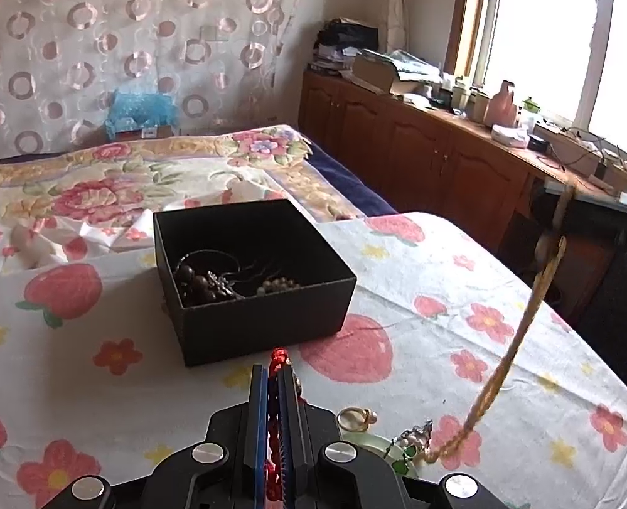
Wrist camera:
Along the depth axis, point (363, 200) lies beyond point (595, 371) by 87.2 cm.
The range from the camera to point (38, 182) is 98.6 cm.
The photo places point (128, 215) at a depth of 90.7 cm.
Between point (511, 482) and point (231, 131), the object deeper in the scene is point (231, 131).
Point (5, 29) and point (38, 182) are 104.3 cm apart.
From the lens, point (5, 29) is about 115.3 cm away.
